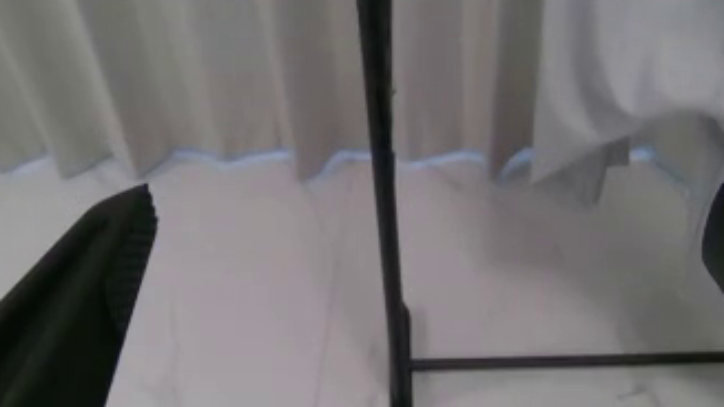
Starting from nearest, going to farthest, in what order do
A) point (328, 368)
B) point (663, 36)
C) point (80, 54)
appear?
point (663, 36) → point (328, 368) → point (80, 54)

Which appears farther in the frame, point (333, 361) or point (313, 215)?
point (313, 215)

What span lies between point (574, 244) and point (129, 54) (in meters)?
1.017

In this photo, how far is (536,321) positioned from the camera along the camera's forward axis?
131.1 cm

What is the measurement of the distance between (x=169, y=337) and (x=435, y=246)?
1.814ft

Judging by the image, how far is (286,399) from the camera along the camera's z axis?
4.034ft

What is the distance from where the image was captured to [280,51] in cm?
143.6

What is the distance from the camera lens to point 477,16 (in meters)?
1.424

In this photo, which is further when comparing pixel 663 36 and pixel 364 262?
pixel 364 262

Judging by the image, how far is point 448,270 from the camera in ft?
4.676

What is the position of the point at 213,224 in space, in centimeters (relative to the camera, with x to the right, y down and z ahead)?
(-32.4, 4.9, 158.1)

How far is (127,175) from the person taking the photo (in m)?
1.685

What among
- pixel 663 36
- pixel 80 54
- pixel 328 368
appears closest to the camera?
pixel 663 36

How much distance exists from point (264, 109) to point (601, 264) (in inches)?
31.59

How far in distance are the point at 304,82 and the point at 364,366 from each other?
0.610 m

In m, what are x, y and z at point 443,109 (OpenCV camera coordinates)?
(0.181, -0.205, 1.594)

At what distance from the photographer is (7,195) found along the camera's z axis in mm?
1686

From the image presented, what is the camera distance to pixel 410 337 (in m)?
1.284

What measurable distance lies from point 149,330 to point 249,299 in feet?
0.641

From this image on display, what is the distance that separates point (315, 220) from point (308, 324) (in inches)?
11.56

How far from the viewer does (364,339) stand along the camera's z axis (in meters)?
1.317

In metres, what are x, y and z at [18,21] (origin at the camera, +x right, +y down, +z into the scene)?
(-0.693, -0.368, 1.465)
